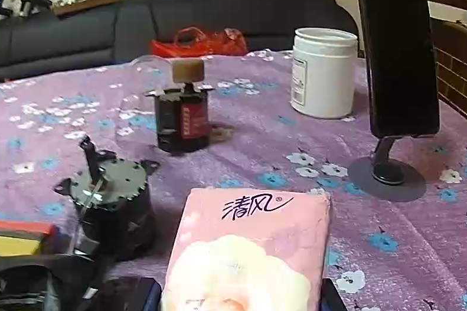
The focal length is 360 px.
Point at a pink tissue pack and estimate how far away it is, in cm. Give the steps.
Pixel: (247, 297)
Edges: (162, 290), (318, 309)
Apparent size = sqrt((318 - 162)^2 + (309 - 290)^2) = 157 px
Physical size: about 4.8 cm
Depth = focal length * physical size / apparent size = 360 * 4.8 / 157 = 11.0 cm
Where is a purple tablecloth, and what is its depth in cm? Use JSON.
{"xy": [444, 255], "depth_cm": 24.3}
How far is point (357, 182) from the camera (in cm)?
33.1
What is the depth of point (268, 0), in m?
1.414
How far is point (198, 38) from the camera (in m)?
1.132
